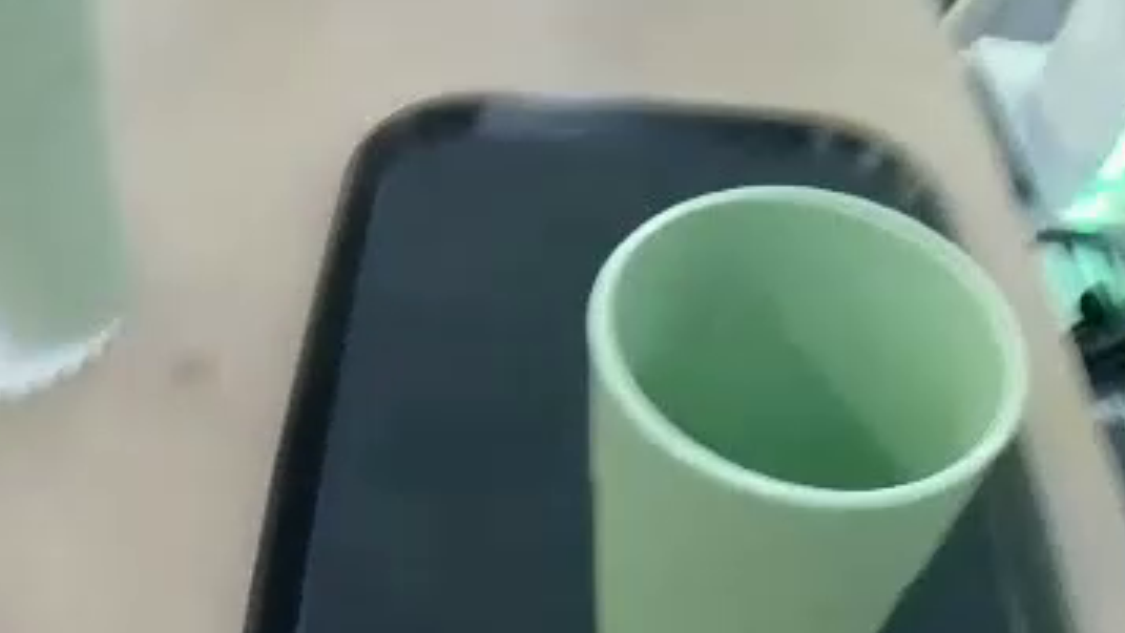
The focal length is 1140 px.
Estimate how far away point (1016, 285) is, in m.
0.504
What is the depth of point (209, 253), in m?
0.436
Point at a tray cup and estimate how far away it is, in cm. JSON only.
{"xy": [792, 492], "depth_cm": 19.4}
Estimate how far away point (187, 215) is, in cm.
45.0
